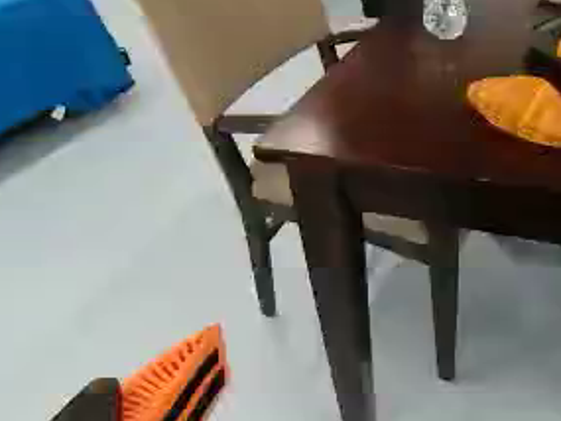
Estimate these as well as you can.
### Find the distance between the spot at pixel (235,351) and the camera. Answer in inches. Write numbers in words.
forty-eight inches

### Can you estimate how far the spot at pixel (233,0) is from the spot at pixel (526,229), in inches? Write numbers in words.
twenty-eight inches

### From the spot at pixel (48,341), how far is the spot at pixel (243,248), in inches? Write numbers in words.
twenty-one inches

### What distance separates the spot at pixel (227,0) from the camera, in inches? Write numbers in words.
thirty-five inches

### Which would the camera see as farther away: the spot at pixel (243,248) or the spot at pixel (233,0)?
the spot at pixel (243,248)

